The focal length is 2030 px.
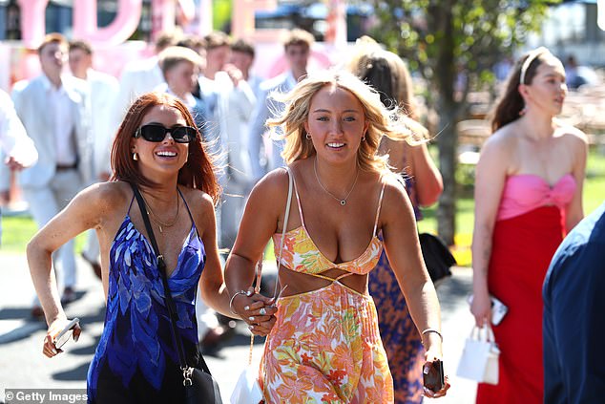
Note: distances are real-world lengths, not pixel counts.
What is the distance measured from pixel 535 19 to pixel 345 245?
48.8ft

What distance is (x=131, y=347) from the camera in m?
6.88

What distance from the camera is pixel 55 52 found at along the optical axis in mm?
17437

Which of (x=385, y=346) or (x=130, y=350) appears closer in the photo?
(x=130, y=350)

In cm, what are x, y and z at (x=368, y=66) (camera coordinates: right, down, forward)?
(32, -66, 984)

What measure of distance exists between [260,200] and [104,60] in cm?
2410

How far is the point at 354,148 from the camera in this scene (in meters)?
7.26

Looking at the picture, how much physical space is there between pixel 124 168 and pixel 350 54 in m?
2.84

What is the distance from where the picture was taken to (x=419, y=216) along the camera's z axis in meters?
10.2

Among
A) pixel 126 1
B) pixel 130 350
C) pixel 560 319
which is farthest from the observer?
pixel 126 1

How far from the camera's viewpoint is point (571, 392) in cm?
423

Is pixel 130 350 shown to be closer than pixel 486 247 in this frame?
Yes

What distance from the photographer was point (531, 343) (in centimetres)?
1059

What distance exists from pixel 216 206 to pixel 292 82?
28.1 ft

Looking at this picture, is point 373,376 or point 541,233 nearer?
point 373,376

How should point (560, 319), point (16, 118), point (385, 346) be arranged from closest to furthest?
point (560, 319), point (385, 346), point (16, 118)

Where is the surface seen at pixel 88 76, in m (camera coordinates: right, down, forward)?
(-2.14, -1.25, 20.25)

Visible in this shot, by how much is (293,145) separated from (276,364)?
1019 millimetres

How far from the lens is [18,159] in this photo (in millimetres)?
12055

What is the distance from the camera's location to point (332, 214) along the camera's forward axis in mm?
7359

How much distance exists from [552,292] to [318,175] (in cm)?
319

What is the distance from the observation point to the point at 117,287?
22.8ft

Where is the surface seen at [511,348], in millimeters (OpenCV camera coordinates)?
(1108, 772, 10711)
